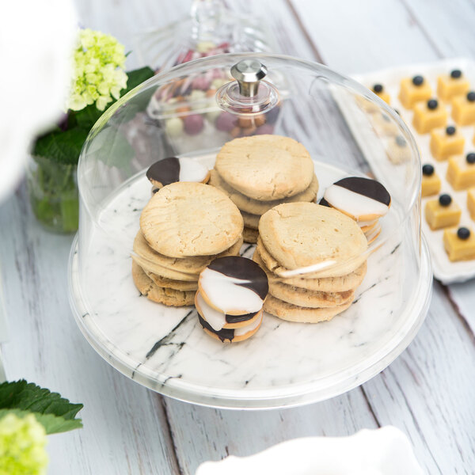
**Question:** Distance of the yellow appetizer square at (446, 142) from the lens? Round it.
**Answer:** around 101 centimeters

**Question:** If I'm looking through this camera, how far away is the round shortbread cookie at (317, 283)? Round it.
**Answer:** around 75 centimeters

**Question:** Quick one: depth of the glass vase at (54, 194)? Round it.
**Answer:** around 93 centimeters

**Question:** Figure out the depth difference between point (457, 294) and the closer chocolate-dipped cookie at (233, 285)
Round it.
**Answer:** around 17 centimeters

